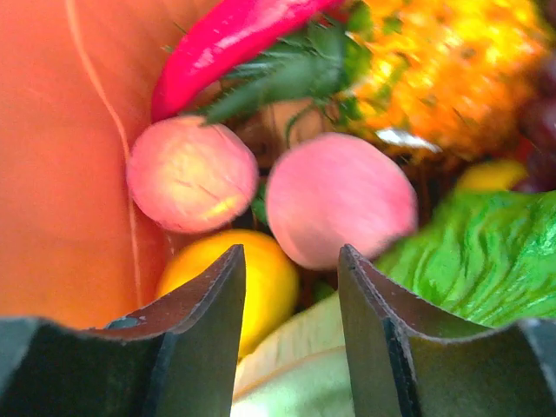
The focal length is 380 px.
Is it accurate to tell a viewer of this photo that the pineapple near (420, 69) sits on the left side of the red chilli near (244, 25)?
[1] no
[2] yes
1
If the pineapple near (420, 69) were knocked directly away from the red chilli near (244, 25), would it slide toward the right or left edge of the picture?
[1] right
[2] left
1
